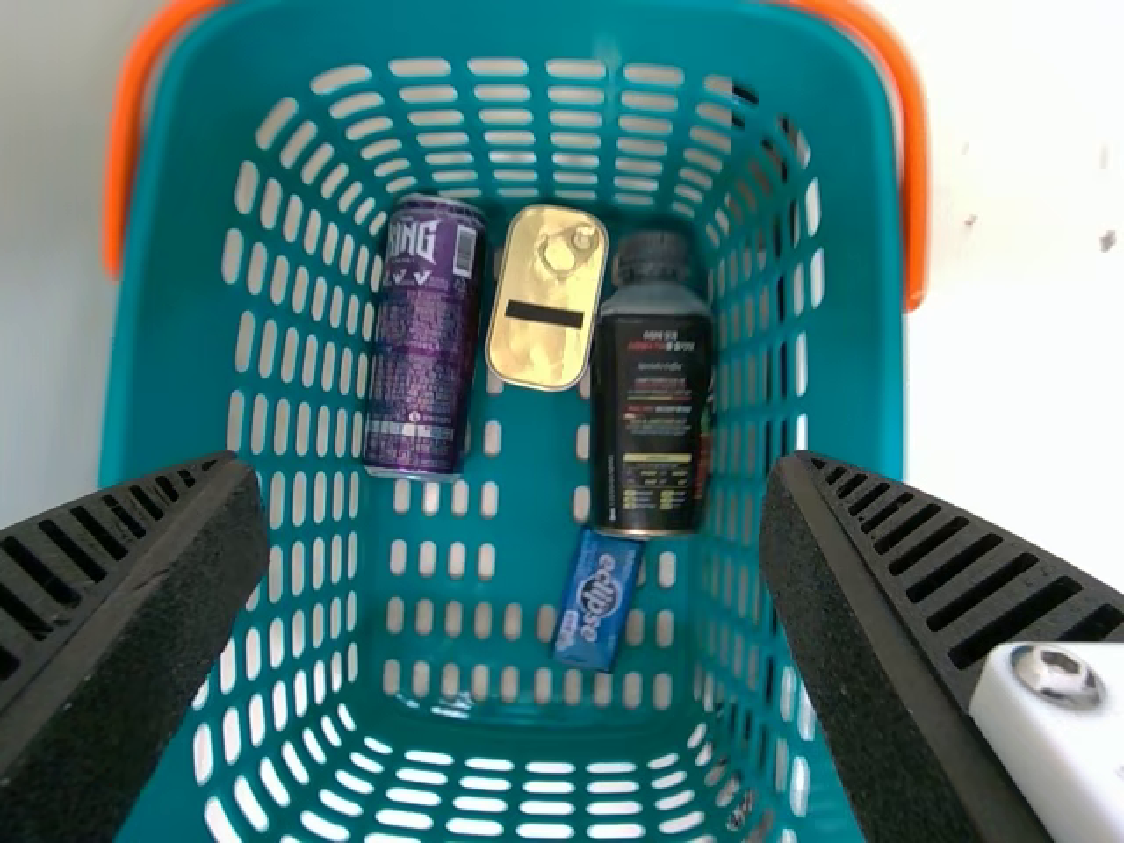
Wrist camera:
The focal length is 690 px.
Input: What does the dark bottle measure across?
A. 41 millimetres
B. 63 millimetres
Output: B
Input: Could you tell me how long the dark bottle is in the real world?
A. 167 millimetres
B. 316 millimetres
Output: A
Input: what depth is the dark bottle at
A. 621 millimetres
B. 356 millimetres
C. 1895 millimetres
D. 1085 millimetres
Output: B
